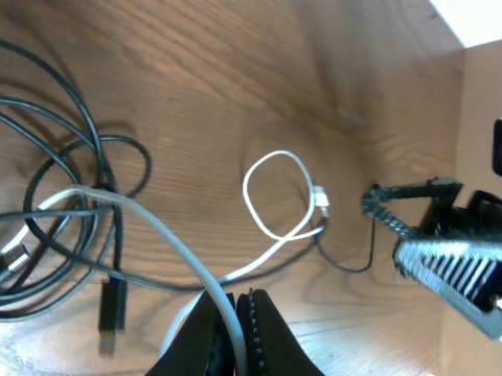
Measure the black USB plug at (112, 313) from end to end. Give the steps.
True span ≈ 6.4 cm
Opposite edges: (109, 356), (115, 279)
Span in pixels = √((115 - 109)² + (356 - 279)²) = 77 px
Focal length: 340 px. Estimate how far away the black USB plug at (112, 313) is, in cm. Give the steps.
Distance from the camera = focal length · true span / span in pixels = 340 · 6.4 / 77 = 28.3 cm
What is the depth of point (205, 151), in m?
0.329
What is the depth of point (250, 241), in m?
0.376
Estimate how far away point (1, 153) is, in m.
0.219
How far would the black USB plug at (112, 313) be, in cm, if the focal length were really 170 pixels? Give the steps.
Distance from the camera = focal length · true span / span in pixels = 170 · 6.4 / 77 = 14.1 cm
